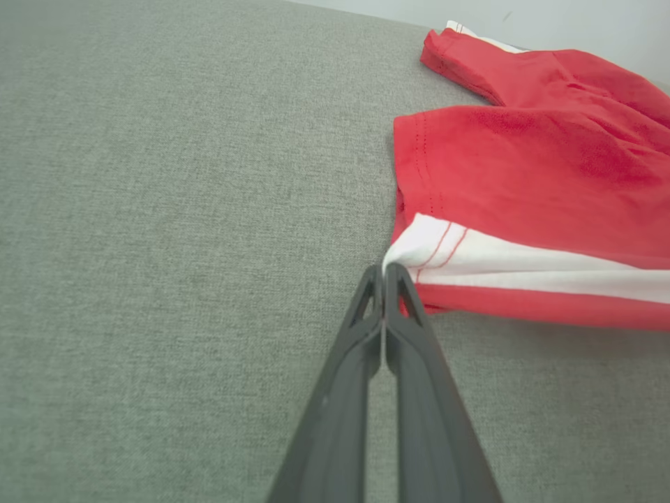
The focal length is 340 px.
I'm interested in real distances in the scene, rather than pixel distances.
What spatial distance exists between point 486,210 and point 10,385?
0.699ft

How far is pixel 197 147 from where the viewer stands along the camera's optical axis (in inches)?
7.44

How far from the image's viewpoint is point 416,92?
24.2 centimetres

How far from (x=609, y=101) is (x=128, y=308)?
0.355m

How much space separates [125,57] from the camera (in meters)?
0.239

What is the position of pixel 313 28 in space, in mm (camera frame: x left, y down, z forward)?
(18, -198, 305)

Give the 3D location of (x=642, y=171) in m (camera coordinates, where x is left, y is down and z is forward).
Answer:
(-0.203, -0.054, 0.194)

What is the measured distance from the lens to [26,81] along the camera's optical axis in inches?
8.62

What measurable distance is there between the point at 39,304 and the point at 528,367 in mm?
201

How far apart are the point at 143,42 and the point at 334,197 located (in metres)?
0.199

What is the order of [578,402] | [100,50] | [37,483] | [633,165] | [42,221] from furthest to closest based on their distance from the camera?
[100,50], [633,165], [42,221], [578,402], [37,483]

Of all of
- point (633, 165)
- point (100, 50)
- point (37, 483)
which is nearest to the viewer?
point (37, 483)

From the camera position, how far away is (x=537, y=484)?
0.374 feet

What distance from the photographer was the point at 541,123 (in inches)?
8.13

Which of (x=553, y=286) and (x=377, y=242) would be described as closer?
(x=553, y=286)

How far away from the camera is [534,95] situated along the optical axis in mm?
250

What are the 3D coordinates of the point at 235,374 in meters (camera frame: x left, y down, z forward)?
(0.037, 0.047, 0.129)

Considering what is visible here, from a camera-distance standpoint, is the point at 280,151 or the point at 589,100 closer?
the point at 280,151

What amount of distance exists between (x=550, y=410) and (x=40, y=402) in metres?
0.194

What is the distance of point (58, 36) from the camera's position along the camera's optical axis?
0.845ft

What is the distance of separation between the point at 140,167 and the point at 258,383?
12.3 centimetres

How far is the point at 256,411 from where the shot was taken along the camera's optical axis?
0.124 m

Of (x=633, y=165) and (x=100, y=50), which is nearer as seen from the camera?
(x=633, y=165)
